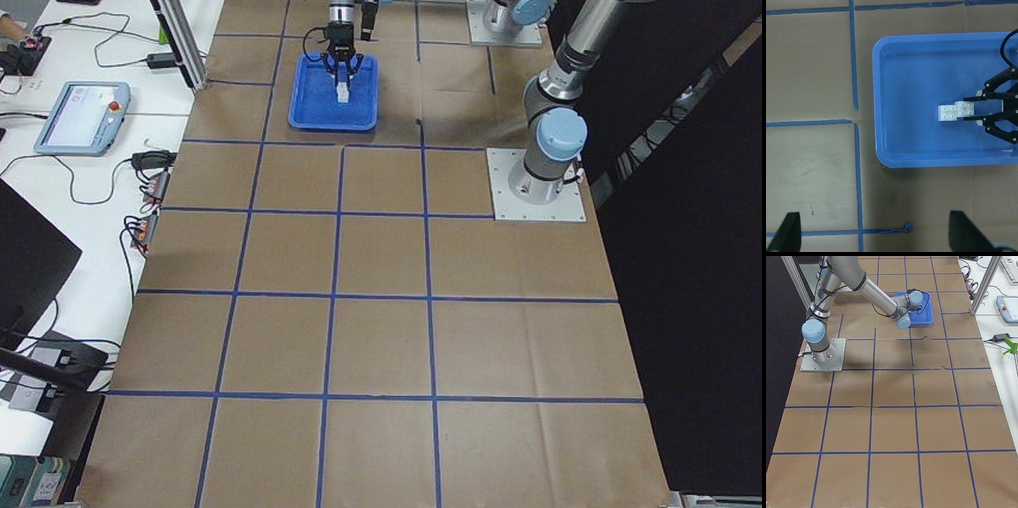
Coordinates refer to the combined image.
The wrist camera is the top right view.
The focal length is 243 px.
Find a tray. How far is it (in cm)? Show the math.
Location: (878, 105)
Opposite edges: (945, 34), (950, 165)
Size in the image = √((950 - 945)² + (165 - 34)²) = 131 px
True size ≈ 26.4 cm
Distance = focal length · true size / size in the image = 243 · 26.4 / 131 = 49.0 cm
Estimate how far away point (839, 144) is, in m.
0.525
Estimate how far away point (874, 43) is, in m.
0.521
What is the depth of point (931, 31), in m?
0.518
